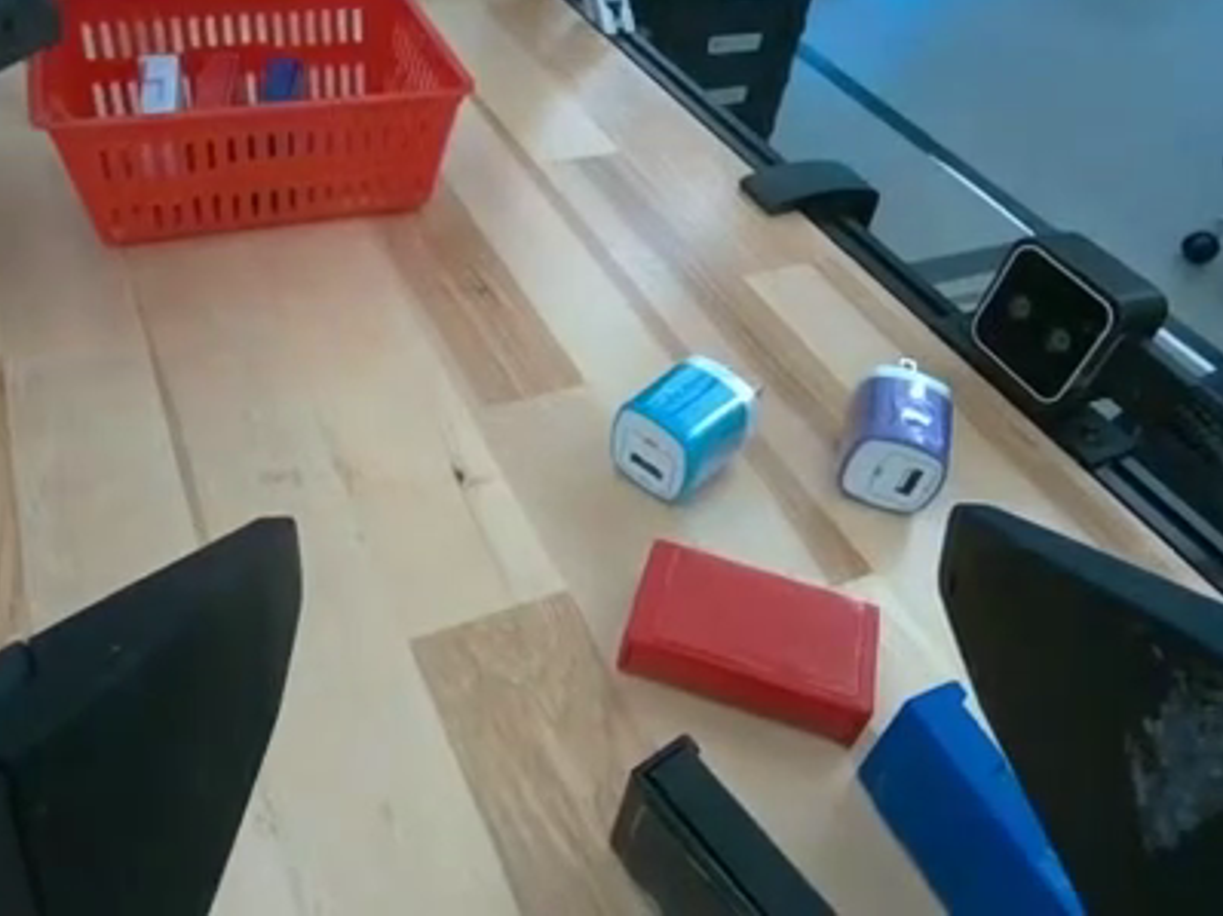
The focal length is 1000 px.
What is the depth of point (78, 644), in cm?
7.3
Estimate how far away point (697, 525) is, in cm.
29.6
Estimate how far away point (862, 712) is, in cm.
23.8
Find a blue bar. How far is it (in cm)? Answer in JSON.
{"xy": [967, 794], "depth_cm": 20.8}
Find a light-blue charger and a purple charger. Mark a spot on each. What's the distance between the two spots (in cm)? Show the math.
Light-blue charger: at (681, 427), depth: about 28.7 cm
Purple charger: at (899, 436), depth: about 29.2 cm
Offset across the image: about 6.5 cm
Depth offset = 29.2 - 28.7 = 0.5 cm
Straight-line distance = sqrt(offset across the image^2 + depth offset^2) = sqrt(6.5^2 + 0.5^2) = 6.5 cm
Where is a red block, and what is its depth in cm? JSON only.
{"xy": [749, 641], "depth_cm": 24.8}
